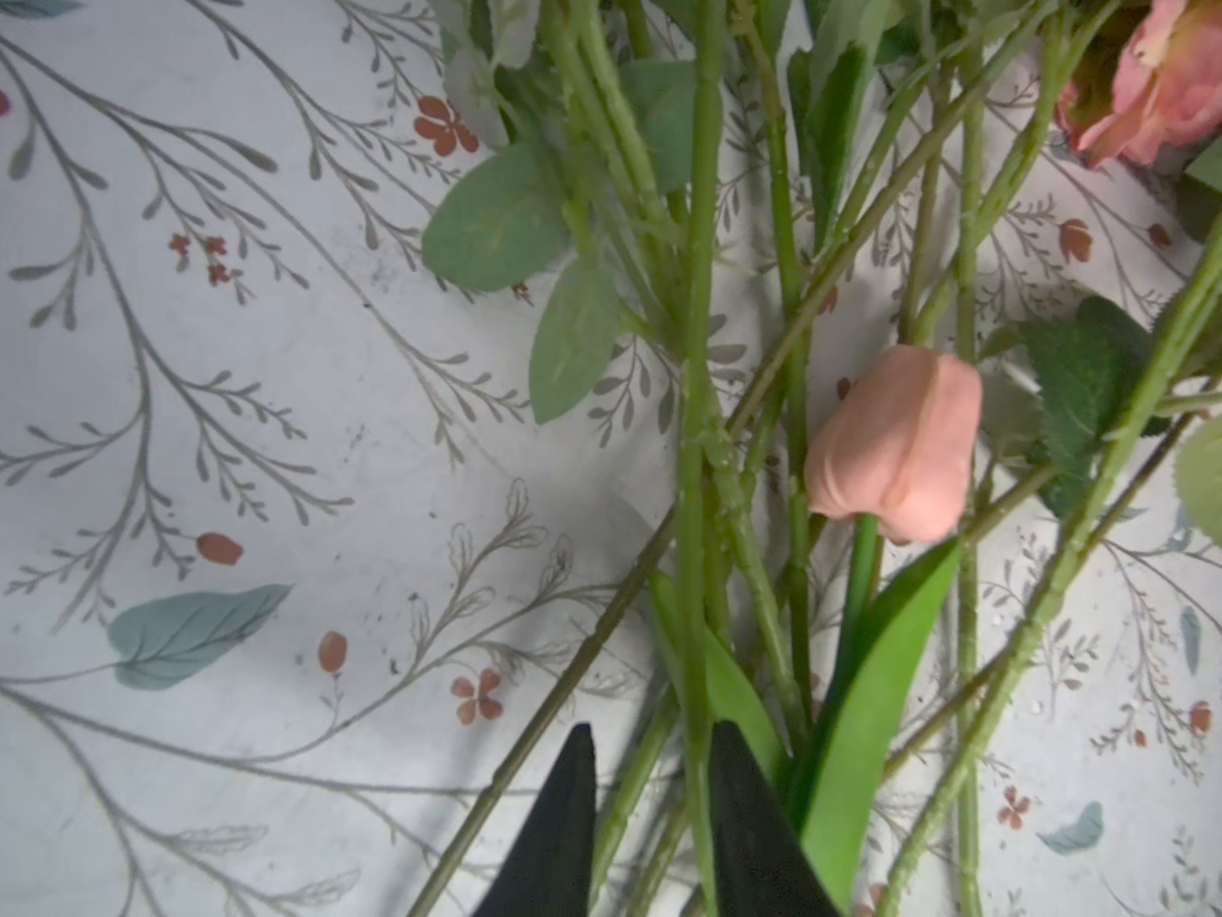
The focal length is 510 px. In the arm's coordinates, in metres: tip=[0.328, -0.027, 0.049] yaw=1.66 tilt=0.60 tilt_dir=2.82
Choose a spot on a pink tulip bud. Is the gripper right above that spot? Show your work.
Pink tulip bud: pixel (897, 436)
Going straight down, the gripper lands at: (608, 688)
Error right in the image ≈ 0.051 m
Error up in the image ≈ 0.056 m
Image right, in the arm's axes = (cos(yaw), sin(yaw)) = (cos(1.66), sin(1.66)) = (-0.089, 0.996)
Image up, in the arm's axes = (-sin(yaw), cos(yaw)) = (-0.996, -0.089)
Move = error right × image right + error up × image up = 0.051 × (-0.089, 0.996) + 0.056 × (-0.996, -0.089) = (-0.060, 0.046) m
Goal = tip + move = (0.328, -0.027) + (-0.060, 0.046) = (0.268, 0.019) m
Distance to move = √((-0.060)² + 0.046²) = 0.076 m
Lined up (within 0.02 m)? 0.076 ≥ 0.02, so no
